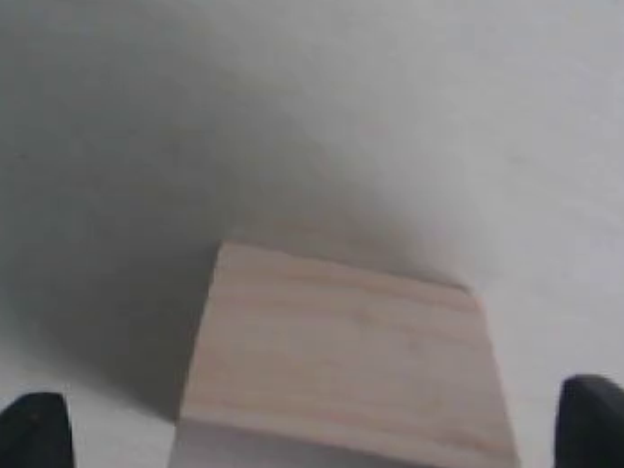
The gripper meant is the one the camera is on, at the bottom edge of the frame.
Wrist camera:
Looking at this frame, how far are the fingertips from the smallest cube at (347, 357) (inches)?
0.6
